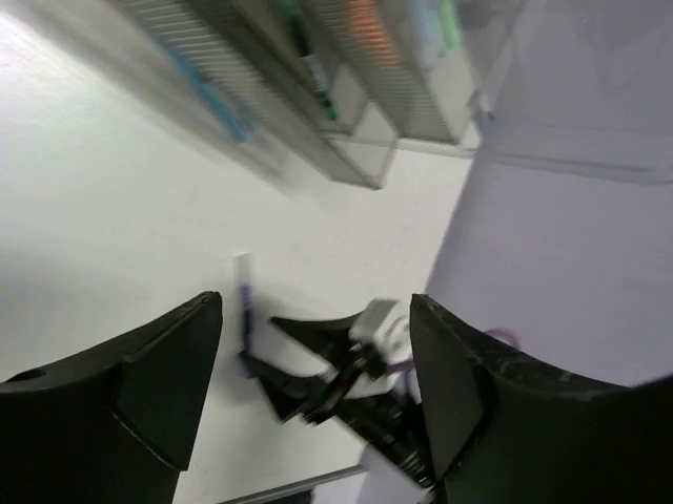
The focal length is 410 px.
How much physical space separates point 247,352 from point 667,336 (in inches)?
24.48

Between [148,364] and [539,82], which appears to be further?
[539,82]

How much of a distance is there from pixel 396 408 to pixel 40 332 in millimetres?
278

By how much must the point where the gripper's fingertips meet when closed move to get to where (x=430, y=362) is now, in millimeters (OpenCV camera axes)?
(35, 14, -31)

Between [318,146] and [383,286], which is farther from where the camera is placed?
[383,286]

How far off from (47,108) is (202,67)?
95 mm

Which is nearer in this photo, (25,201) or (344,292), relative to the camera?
(25,201)

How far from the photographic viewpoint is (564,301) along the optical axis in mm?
693

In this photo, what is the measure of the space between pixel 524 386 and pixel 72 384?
0.073 metres

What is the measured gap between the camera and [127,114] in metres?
0.277

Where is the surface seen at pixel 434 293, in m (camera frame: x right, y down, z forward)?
(0.208, 0.073, 0.811)

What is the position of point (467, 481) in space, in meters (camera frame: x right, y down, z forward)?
(0.030, 0.048, 0.088)

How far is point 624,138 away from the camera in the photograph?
0.708 metres

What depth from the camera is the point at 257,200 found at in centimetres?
38.9

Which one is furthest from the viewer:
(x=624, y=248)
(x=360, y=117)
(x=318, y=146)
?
(x=624, y=248)

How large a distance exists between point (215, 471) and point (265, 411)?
82 millimetres

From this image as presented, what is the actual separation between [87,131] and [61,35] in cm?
5.4

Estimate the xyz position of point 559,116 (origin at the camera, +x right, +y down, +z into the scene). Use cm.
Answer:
(41.3, -25.1, 73.1)

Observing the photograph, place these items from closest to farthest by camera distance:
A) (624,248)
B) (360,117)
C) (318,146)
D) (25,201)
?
(25,201)
(318,146)
(360,117)
(624,248)

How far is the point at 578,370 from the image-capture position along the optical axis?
2.152ft

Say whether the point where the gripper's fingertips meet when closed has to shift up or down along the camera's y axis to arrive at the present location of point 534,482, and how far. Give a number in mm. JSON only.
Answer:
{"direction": "down", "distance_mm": 19}

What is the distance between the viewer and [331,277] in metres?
0.522

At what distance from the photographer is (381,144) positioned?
35.7 cm

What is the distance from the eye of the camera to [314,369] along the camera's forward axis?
21.65 inches

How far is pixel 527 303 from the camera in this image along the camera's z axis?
28.43 inches

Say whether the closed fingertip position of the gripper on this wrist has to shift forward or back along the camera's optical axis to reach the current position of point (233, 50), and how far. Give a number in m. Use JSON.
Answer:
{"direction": "forward", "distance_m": 0.062}

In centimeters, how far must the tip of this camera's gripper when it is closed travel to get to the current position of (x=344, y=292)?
40.7
